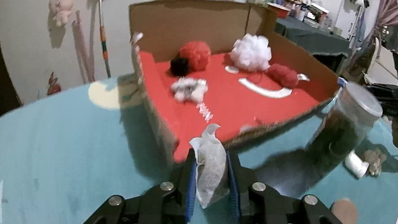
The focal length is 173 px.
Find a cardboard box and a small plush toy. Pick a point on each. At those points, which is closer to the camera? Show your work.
Cardboard box: pixel (195, 25), depth ≈ 33.9 cm
Small plush toy: pixel (188, 88), depth ≈ 27.7 cm
Compare the depths: 27.7 < 33.9
Closer to the camera: small plush toy
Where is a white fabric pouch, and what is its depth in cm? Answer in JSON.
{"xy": [212, 169], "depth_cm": 10.7}
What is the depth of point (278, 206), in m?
0.062
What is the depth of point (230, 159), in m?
0.106
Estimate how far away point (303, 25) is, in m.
1.017
